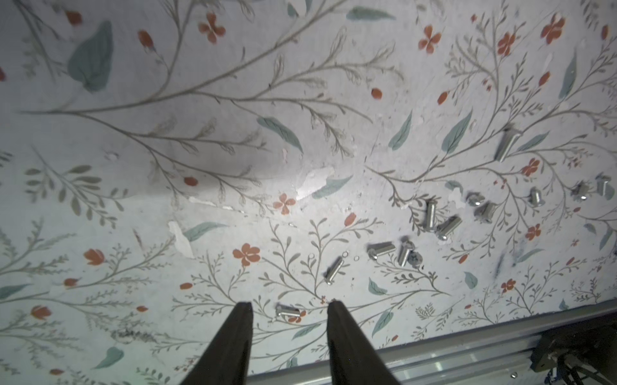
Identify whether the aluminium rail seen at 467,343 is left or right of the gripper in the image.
Right
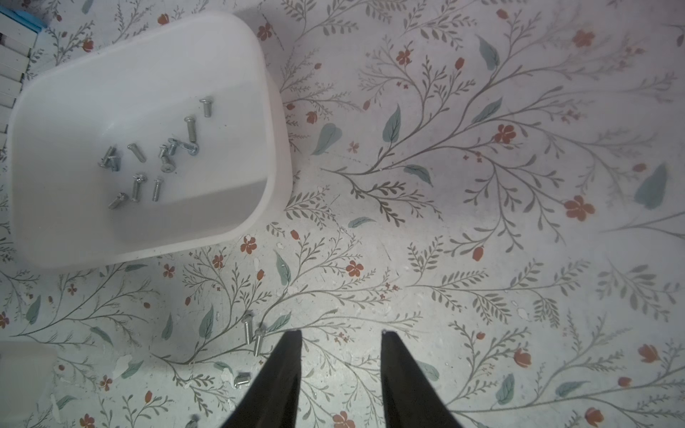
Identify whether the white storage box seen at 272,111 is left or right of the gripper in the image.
Left
